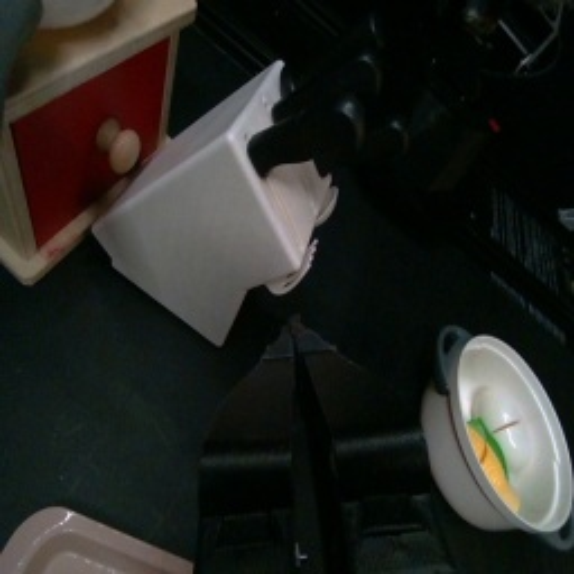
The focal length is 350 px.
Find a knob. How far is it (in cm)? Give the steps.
Position in the image: (122, 149)
Edges: (109, 151), (135, 134)
Apparent size = √((135 - 109)² + (151 - 134)²) = 31 px
Physical size ≈ 1.9 cm
Distance = focal length × physical size / apparent size = 350 × 1.9 / 31 = 21.5 cm
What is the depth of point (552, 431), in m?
0.289
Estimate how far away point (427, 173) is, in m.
0.389
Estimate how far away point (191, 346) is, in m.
0.256
